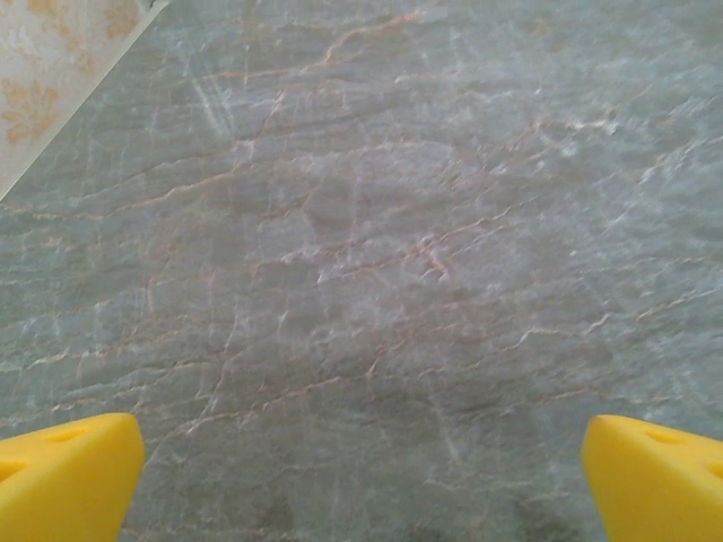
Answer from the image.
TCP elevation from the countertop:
2.0 in
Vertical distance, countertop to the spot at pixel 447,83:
0.0 in
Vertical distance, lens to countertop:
5.8 in
